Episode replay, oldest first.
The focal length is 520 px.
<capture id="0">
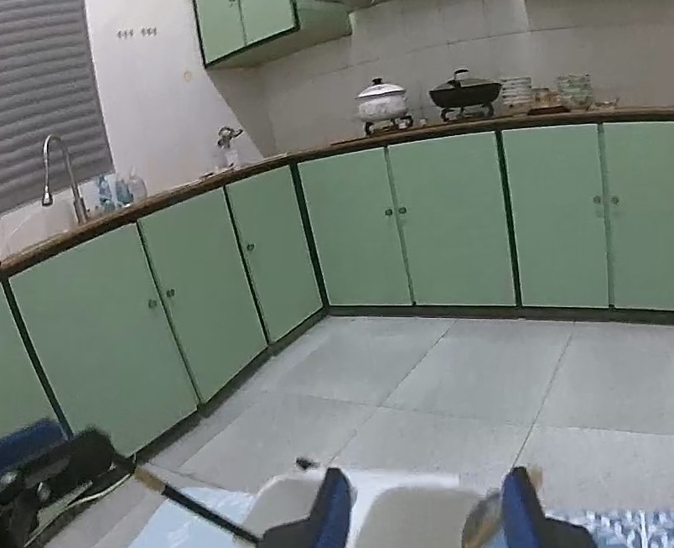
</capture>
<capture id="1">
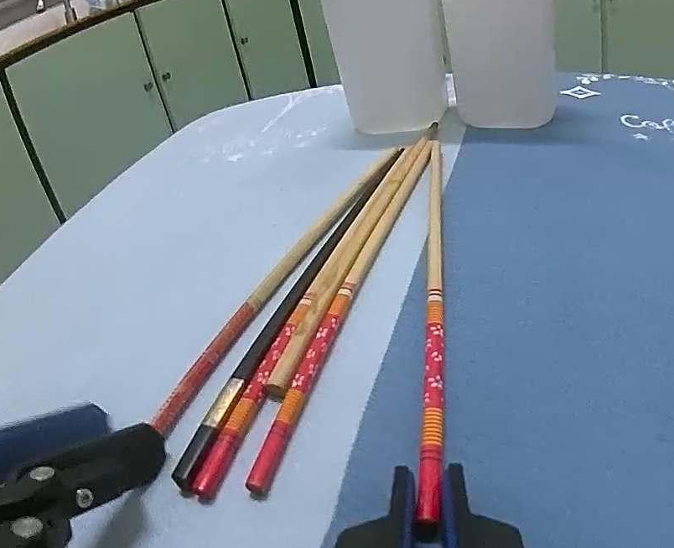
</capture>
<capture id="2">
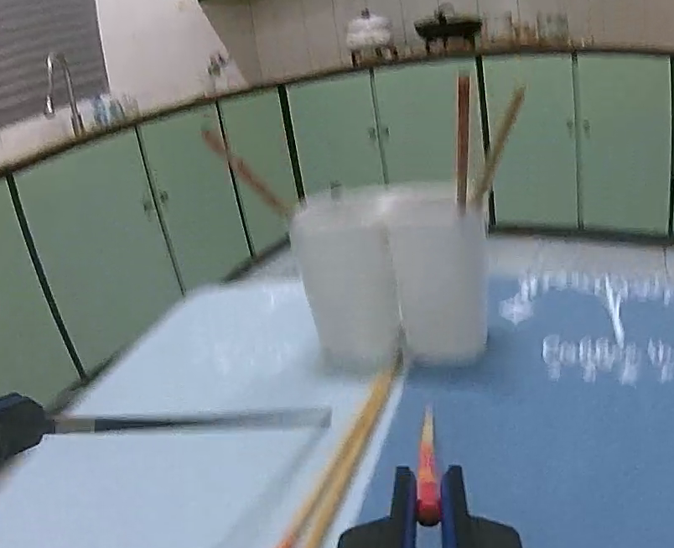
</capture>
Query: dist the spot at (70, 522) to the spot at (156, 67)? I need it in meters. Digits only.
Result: 2.49
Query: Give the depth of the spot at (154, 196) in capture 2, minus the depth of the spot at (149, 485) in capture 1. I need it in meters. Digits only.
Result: 1.60
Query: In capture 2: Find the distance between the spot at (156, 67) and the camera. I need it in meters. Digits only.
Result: 2.35
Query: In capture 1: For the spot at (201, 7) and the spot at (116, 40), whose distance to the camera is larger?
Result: spot at (201, 7)
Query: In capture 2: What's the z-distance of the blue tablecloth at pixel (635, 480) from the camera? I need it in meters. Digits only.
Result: 0.24
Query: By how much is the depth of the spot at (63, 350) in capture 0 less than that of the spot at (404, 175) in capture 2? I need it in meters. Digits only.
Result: 0.82
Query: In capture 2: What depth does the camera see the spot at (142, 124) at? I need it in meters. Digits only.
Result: 1.68
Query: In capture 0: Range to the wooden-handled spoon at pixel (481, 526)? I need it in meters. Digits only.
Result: 0.24
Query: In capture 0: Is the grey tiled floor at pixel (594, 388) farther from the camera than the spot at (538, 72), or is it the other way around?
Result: spot at (538, 72)
